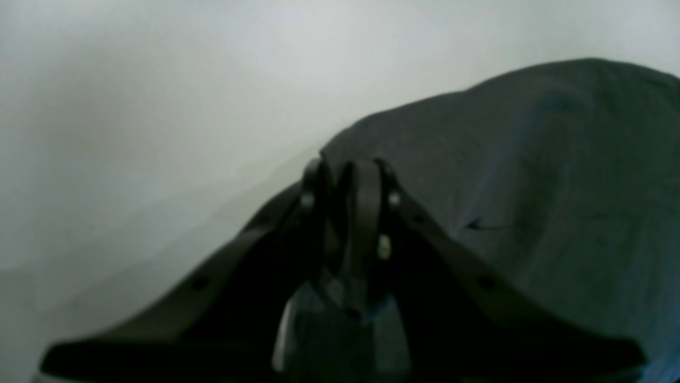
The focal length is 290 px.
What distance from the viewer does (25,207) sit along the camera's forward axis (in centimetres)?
10.6

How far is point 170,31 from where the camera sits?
10.6cm

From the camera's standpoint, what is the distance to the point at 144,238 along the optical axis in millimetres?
115

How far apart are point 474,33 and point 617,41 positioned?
0.082 m

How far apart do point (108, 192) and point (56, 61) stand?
1.91 inches

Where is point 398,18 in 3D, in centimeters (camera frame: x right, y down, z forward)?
(2.2, -7.4, 12.1)

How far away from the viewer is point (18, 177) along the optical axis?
0.340 feet

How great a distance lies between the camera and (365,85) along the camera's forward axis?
12.1 cm

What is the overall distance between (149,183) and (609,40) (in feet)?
0.734

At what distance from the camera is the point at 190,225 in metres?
0.118

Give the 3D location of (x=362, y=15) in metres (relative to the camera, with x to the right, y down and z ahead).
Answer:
(0.007, -0.073, 0.118)

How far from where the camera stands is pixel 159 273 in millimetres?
119

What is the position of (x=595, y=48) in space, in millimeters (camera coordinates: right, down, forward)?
(125, -73, 142)

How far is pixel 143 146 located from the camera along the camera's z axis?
11.0 cm

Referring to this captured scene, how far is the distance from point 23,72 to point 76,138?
0.026 m

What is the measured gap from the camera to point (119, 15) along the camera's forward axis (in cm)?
10.2

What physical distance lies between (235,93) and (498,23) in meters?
0.120

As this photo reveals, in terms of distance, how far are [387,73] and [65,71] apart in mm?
120
